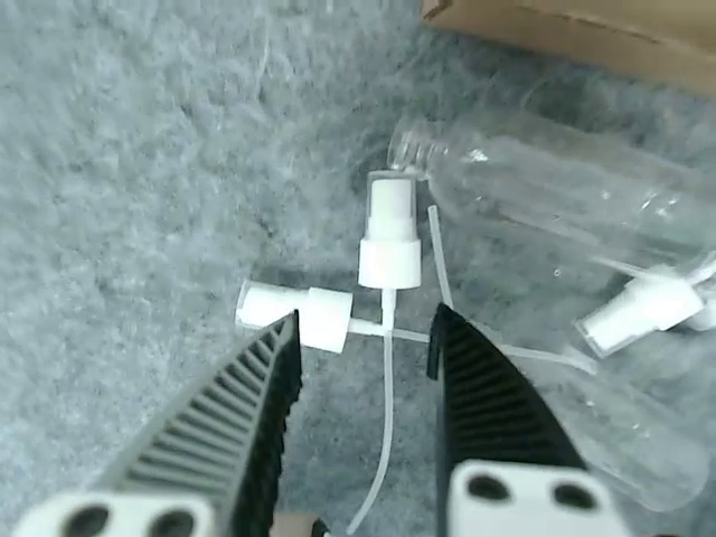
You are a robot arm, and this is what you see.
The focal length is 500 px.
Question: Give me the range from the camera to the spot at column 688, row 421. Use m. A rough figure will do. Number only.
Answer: 0.21

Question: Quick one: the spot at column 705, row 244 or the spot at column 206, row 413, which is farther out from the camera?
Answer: spot at column 705, row 244

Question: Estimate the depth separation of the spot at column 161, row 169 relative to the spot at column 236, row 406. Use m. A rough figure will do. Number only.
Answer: 0.09

